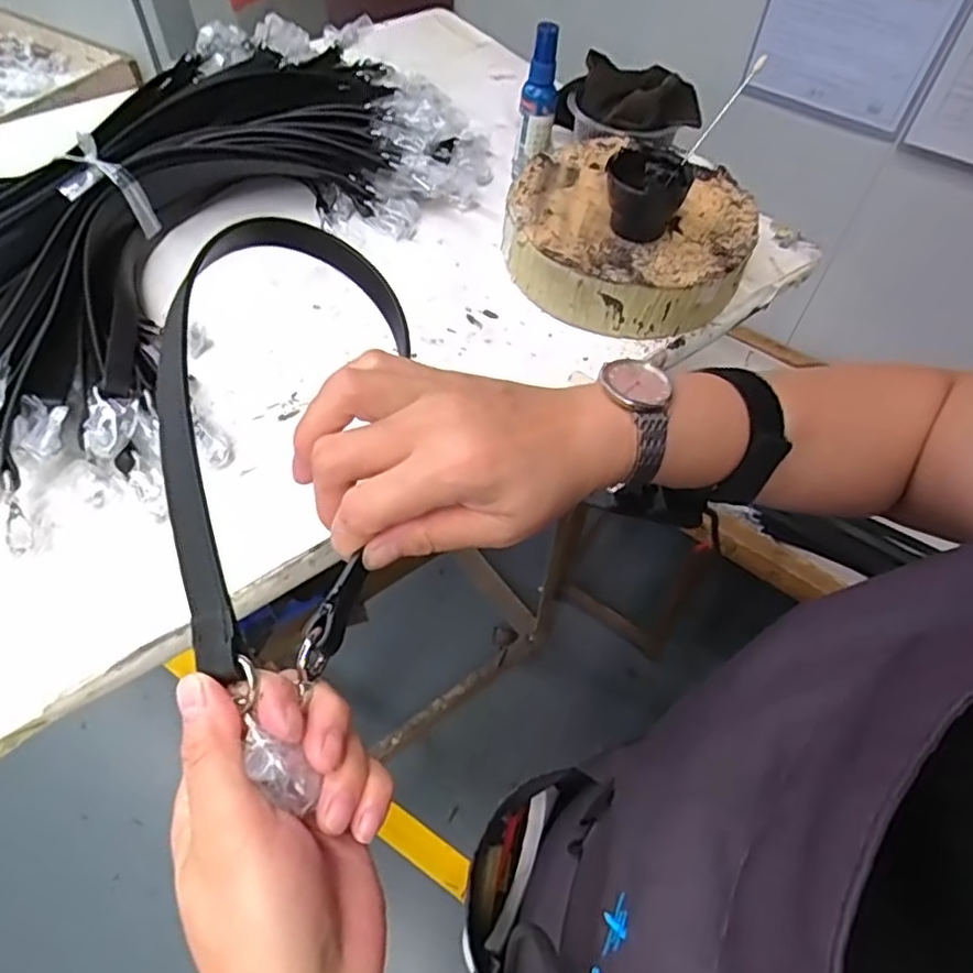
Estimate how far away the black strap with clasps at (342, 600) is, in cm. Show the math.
Edge pixels: (350, 245), (247, 771)
Physical size ≈ 21.1 cm
Size in pixels = √((350 − 247)² + (771 − 245)²) = 536 px
Focal length ≈ 670 px
Depth = focal length × physical size / size in pixels = 670 × 21.1 / 536 = 26.4 cm
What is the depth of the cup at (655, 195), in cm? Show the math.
Edge pixels: (645, 146), (645, 243)
Physical size ≈ 7.6 cm
Size in pixels = 243 − 146 = 97 px
Depth = focal length × physical size / size in pixels = 670 × 7.6 / 97 = 52.5 cm
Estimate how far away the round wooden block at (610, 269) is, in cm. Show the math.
Edge pixels: (504, 238), (758, 238)
Physical size ≈ 21.3 cm
Size in pixels = 758 − 504 = 254 px
Depth = focal length × physical size / size in pixels = 670 × 21.3 / 254 = 56.2 cm
